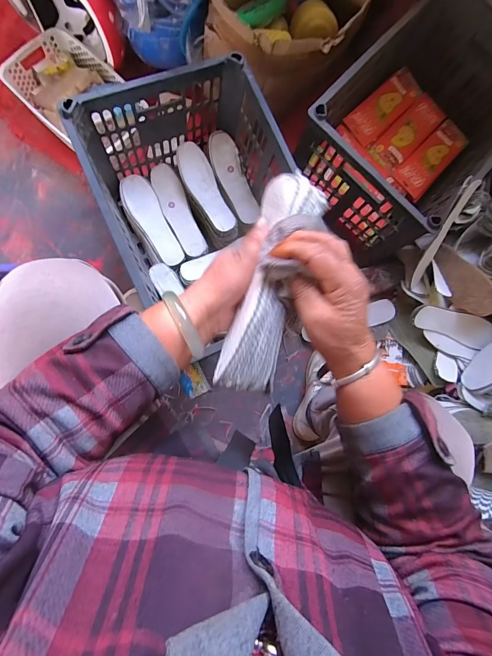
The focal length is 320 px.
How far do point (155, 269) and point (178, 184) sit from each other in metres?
0.22

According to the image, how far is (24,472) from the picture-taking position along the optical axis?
0.750ft

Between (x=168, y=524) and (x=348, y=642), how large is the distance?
11.8cm

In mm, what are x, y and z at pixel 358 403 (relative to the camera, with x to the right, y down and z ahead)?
(99, 67, 281)

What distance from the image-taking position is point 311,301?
270 mm

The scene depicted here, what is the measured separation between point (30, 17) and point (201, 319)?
97.8 cm

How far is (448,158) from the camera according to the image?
875mm

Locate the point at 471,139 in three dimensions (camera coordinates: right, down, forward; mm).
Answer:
(625, -521, 880)

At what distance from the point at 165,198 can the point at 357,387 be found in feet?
2.22

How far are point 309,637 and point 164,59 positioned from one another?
3.284ft

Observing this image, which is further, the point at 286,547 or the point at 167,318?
the point at 167,318

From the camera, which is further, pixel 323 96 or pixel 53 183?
pixel 53 183

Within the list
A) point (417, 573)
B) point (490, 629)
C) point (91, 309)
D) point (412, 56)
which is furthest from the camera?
point (412, 56)

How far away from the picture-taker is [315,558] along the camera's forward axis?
21.2 cm

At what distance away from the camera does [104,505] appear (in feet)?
0.70

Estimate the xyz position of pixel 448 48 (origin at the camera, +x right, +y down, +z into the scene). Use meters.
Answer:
(0.503, -0.695, 0.790)

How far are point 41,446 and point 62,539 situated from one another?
0.306 ft

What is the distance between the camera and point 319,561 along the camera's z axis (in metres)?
0.21

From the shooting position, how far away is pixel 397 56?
0.79 m

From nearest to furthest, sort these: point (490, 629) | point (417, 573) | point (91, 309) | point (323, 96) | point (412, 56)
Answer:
point (490, 629) < point (417, 573) < point (91, 309) < point (323, 96) < point (412, 56)

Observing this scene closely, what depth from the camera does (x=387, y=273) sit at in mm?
790

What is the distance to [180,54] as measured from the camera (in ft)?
2.38
